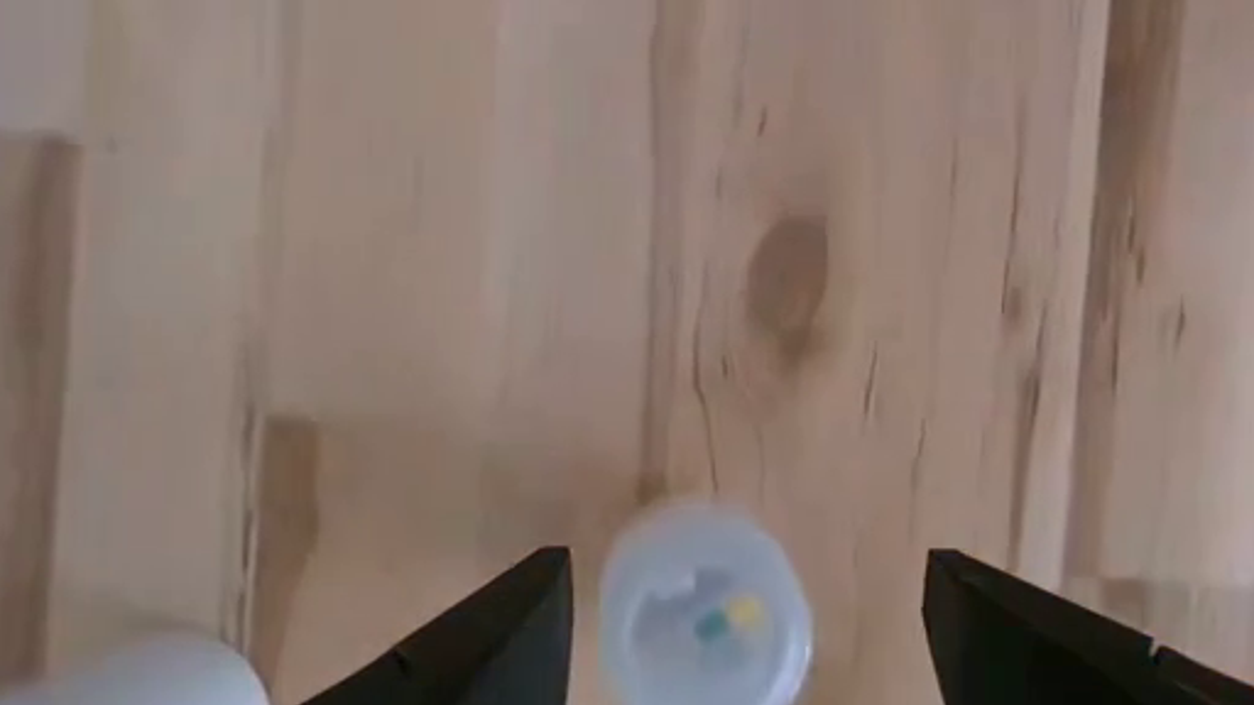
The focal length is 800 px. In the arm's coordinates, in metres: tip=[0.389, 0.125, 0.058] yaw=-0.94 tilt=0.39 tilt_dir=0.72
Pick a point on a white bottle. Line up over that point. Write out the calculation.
White bottle: pixel (706, 615)
Spot straight below the gripper: (759, 574)
Offset right in the picture ≈ -0.008 m
Offset up in the picture ≈ -0.005 m
Picture right, in the arm's axes = (cos(yaw), sin(yaw)) = (cos(-0.94), sin(-0.94)) = (0.590, -0.808)
Picture up, in the arm's axes = (-sin(yaw), cos(yaw)) = (0.808, 0.590)
Move = offset right × picture right + offset up × picture up = -0.008 × (0.590, -0.808) + (-0.005) × (0.808, 0.590) = (-0.009, 0.004) m
New position = tip + move = (0.389, 0.125) + (-0.009, 0.004) = (0.380, 0.129) m
Length of the move = √((-0.009)² + 0.004²) = 0.010 m
Lined up before moving (within 0.02 m)? 0.010 < 0.02, so yes
